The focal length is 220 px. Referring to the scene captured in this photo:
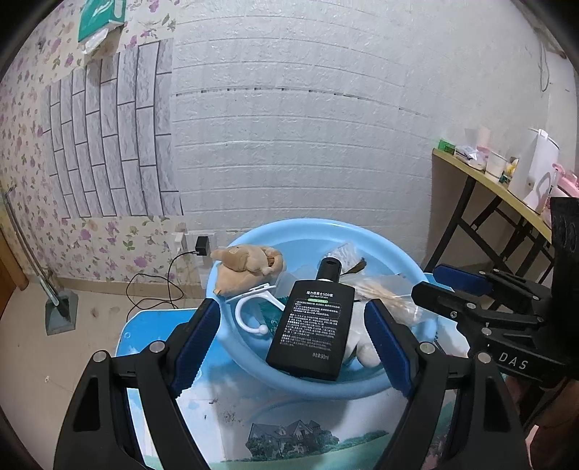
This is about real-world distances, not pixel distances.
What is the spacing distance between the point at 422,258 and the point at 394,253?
2.957 feet

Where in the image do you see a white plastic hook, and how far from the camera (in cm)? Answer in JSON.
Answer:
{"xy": [239, 312], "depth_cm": 21.2}

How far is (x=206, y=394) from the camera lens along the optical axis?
7.64 inches

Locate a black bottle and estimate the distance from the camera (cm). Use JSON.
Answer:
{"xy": [311, 325], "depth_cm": 17.3}

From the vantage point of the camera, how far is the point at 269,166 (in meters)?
0.646

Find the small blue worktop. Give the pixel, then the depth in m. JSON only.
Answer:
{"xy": [151, 325], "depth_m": 0.256}

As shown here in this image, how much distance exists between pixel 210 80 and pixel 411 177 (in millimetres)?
749

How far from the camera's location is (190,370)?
72mm

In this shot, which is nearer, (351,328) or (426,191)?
(351,328)

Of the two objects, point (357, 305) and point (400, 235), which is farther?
point (400, 235)

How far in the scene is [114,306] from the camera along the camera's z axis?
0.805 m

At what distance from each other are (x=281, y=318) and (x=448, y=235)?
90.3 centimetres

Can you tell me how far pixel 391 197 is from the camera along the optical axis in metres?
0.767

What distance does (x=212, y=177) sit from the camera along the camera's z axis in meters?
0.637

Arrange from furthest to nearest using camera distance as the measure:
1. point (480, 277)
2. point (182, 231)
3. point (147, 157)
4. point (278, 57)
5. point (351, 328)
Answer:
point (182, 231)
point (147, 157)
point (278, 57)
point (351, 328)
point (480, 277)

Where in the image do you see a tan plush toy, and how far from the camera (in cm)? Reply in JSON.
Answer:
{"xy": [245, 264], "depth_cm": 20.7}

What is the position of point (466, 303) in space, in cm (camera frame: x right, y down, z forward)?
(11.4, 4.1, 10.7)

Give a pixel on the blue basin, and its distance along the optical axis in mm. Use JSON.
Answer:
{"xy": [253, 365], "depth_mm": 148}

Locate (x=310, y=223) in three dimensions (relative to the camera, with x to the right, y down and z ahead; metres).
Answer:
(0.029, -0.025, 0.325)

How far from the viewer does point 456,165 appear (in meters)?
0.555

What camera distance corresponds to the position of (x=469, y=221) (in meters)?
0.727

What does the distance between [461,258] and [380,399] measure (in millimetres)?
1315
